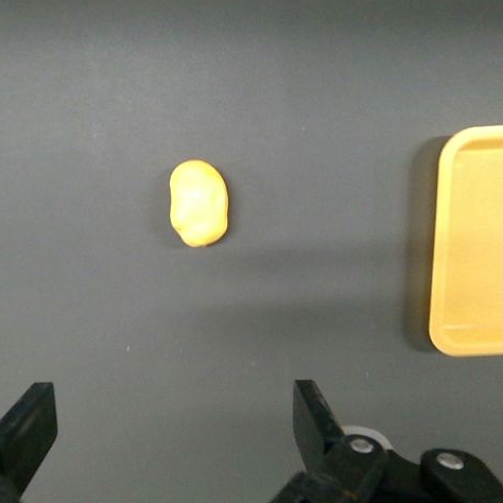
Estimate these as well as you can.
Are you pointing at the yellow potato at pixel (x=200, y=201) closely enough that the miss is under 5 centimeters? Answer yes or no.
Answer: No
how far till the fingertips are even with the yellow potato at pixel (x=200, y=201)
Answer: About 27.6 centimeters
